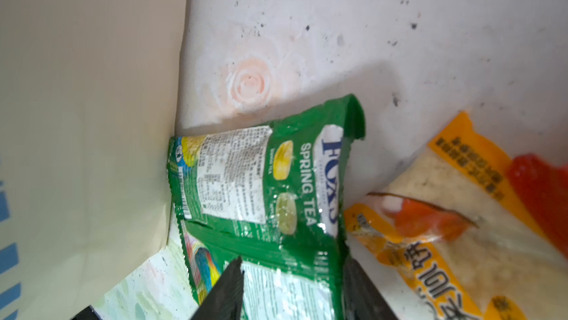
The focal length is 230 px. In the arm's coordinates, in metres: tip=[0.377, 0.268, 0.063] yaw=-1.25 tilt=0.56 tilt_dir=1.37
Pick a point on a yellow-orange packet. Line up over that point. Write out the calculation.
Yellow-orange packet: at (447, 244)
Going straight down, the gripper lands at: (295, 265)
Offset right in the image ~ 0.058 m
Offset up in the image ~ 0.010 m
Image right, in the arm's axes = (cos(yaw), sin(yaw)) = (cos(-1.25), sin(-1.25)) = (0.315, -0.949)
Image up, in the arm's axes = (-sin(yaw), cos(yaw)) = (0.949, 0.315)
Move = offset right * image right + offset up * image up = 0.058 * (0.315, -0.949) + 0.010 * (0.949, 0.315) = (0.028, -0.052) m
New position = tip + move = (0.377, 0.268) + (0.028, -0.052) = (0.405, 0.216) m
Length of the move = sqrt(0.028**2 + (-0.052)**2) = 0.059 m
Lined up before the move (within 0.02 m)? 0.059 >= 0.02, so no
